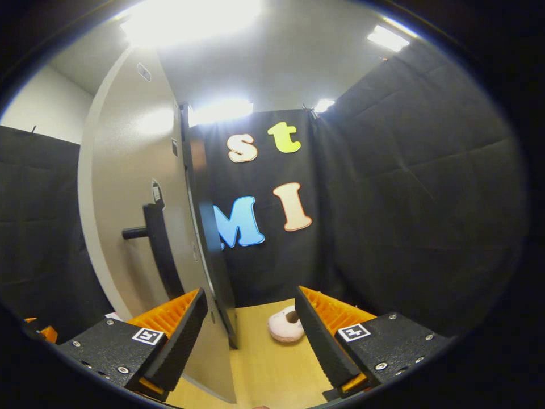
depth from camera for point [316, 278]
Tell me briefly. The distance between the lens and point [316, 278] is 953 millimetres.
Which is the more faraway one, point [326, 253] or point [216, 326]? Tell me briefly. Of the two, point [326, 253] and point [216, 326], the farther is point [326, 253].
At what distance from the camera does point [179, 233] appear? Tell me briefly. Measured from the camera, point [179, 233] is 289 millimetres away.
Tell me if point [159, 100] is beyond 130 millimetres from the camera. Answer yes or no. yes
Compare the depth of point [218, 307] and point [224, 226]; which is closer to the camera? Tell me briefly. Of point [218, 307] and point [224, 226], nearest the camera position is point [218, 307].
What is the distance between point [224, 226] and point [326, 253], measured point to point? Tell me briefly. Point [326, 253] lies at a distance from point [224, 226] of about 601 millimetres.
